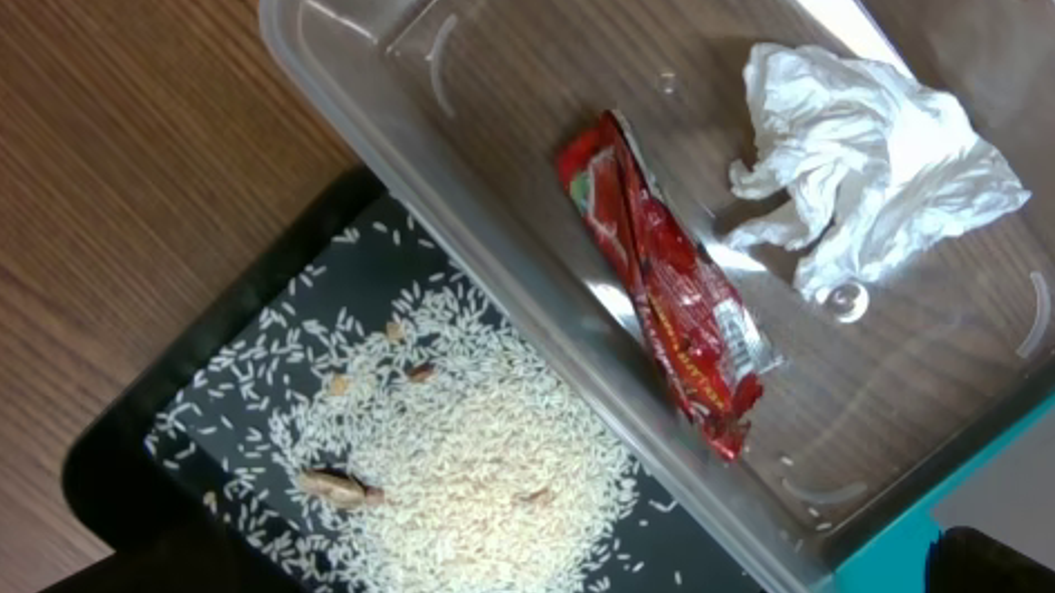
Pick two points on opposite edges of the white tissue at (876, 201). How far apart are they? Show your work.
Physical span: about 7.9 cm
Endpoints: (866, 280), (895, 70)
Span in the image = sqrt((895 - 866)^2 + (280 - 70)^2) = 212 px
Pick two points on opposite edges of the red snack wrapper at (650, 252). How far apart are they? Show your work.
Physical span: about 12.9 cm
Endpoints: (581, 135), (744, 410)
Span in the image = sqrt((744 - 581)^2 + (410 - 135)^2) = 320 px
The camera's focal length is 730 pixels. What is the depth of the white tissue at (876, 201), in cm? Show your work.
Distance = focal length * physical span / span in the image = 730 * 7.9 / 212 = 27.2 cm
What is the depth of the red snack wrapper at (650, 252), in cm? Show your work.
Distance = focal length * physical span / span in the image = 730 * 12.9 / 320 = 29.4 cm
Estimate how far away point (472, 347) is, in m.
0.304
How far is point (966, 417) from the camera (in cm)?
32.8
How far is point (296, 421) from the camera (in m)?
0.306
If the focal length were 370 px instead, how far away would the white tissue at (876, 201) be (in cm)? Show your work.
Distance = focal length * physical span / span in the image = 370 * 7.9 / 212 = 13.8 cm
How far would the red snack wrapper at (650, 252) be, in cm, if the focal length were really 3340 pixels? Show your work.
Distance = focal length * physical span / span in the image = 3340 * 12.9 / 320 = 134.6 cm
